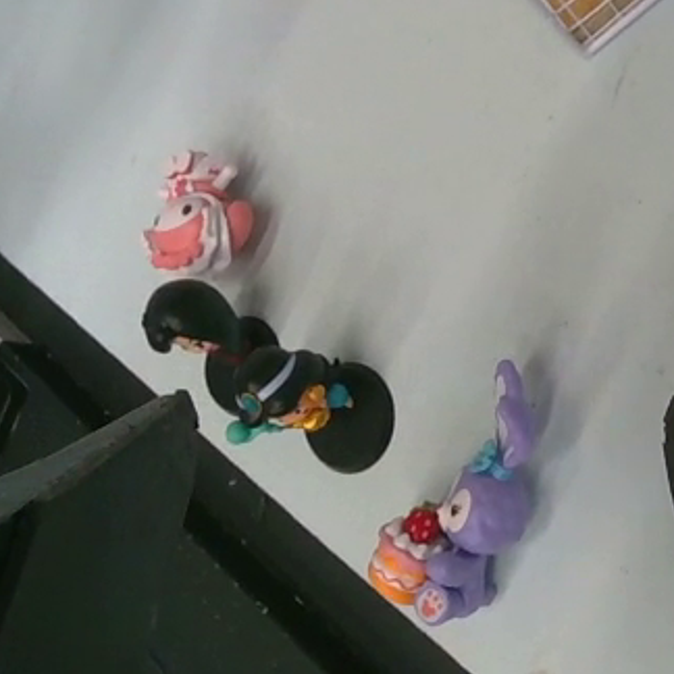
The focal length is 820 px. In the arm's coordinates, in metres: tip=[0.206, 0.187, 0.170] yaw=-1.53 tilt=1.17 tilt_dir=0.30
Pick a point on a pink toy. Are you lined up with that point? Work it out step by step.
Pink toy: at (202, 227)
Where the gripper would land, going straight down: (669, 444)
Gap right in the picture ≈ -0.189 m
Gap up in the picture ≈ 0.100 m
Picture right, in the arm's axes = (cos(yaw), sin(yaw)) = (cos(-1.53), sin(-1.53)) = (0.041, -0.999)
Picture up, in the arm's axes = (-sin(yaw), cos(yaw)) = (0.999, 0.041)
Move = gap right × picture right + gap up × picture up = -0.189 × (0.041, -0.999) + 0.100 × (0.999, 0.041) = (0.092, 0.193) m
New position = tip + move = (0.206, 0.187) + (0.092, 0.193) = (0.298, 0.380) m
Length of the move = √(0.092² + 0.193²) = 0.214 m
Lined up (within 0.02 m)? 0.214 ≥ 0.02, so no
